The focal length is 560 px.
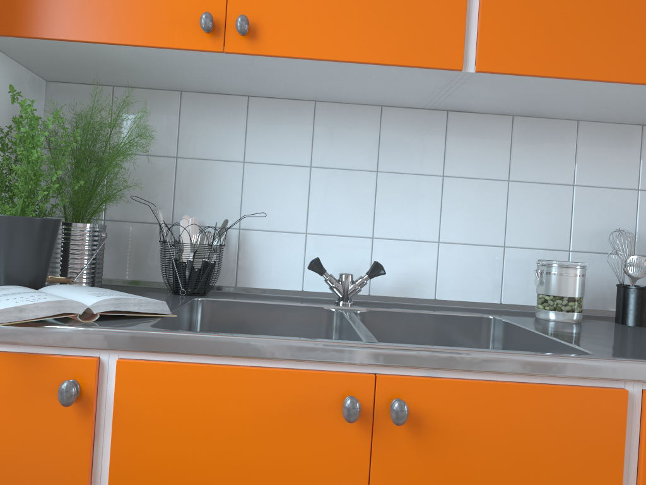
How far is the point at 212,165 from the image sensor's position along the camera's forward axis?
1.55 meters

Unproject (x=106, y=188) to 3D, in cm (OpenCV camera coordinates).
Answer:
(-51, -12, 143)

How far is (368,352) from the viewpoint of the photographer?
892 millimetres

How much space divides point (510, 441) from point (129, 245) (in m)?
1.09

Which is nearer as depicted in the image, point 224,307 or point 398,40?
point 398,40

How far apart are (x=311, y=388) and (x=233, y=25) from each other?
2.55 feet

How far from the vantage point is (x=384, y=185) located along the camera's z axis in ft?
5.14

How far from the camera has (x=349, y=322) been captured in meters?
1.18

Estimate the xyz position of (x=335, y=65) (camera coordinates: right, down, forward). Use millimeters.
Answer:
(66, -378, 1243)

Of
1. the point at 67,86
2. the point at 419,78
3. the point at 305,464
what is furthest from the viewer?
the point at 67,86

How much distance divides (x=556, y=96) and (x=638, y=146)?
0.41 m

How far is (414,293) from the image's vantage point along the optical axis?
157 centimetres

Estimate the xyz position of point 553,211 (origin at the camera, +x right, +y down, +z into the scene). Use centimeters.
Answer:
(70, -7, 158)

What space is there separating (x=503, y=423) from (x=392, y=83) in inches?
32.0

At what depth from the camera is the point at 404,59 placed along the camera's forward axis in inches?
47.6

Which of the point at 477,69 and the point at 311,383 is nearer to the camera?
the point at 311,383

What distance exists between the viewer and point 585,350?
3.20ft

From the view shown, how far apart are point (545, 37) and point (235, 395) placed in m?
0.99

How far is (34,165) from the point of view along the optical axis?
3.61 ft

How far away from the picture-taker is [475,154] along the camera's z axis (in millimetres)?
1575

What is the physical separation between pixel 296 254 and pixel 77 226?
1.87 ft

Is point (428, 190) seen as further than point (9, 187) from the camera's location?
Yes

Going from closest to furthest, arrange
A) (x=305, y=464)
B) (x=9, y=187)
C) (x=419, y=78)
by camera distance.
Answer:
(x=305, y=464) → (x=9, y=187) → (x=419, y=78)
